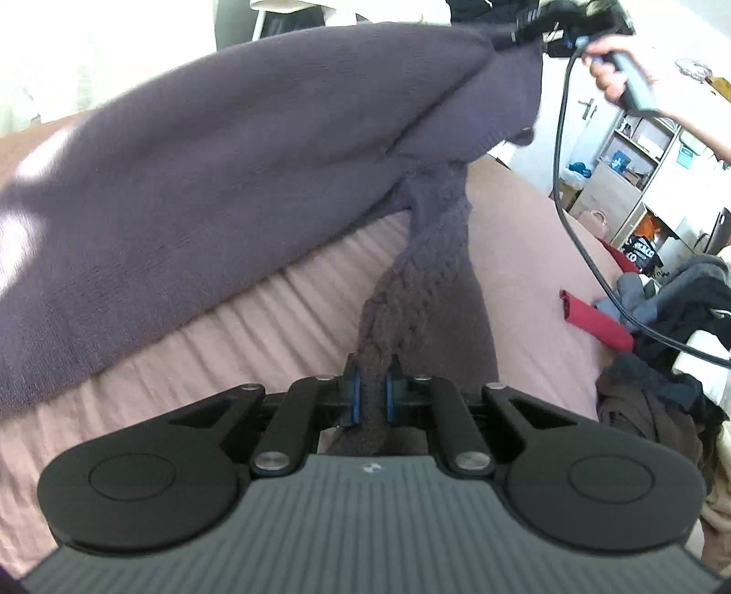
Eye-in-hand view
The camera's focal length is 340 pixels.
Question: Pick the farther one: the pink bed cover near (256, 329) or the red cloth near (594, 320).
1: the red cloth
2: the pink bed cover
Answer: 1

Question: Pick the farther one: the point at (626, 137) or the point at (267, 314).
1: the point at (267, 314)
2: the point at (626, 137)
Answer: 2

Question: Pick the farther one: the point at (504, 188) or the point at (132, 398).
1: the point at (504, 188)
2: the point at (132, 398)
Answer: 1

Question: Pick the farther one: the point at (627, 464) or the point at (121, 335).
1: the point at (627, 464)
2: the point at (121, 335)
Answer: 2

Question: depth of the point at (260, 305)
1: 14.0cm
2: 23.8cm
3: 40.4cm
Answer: 2

